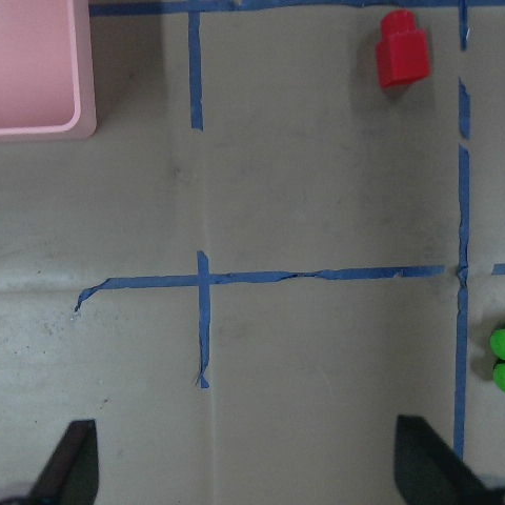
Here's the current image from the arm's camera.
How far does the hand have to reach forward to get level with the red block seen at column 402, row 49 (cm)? 25.5
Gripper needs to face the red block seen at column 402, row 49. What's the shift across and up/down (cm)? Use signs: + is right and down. (14.6, -20.1)
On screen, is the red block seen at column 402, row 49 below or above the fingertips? above
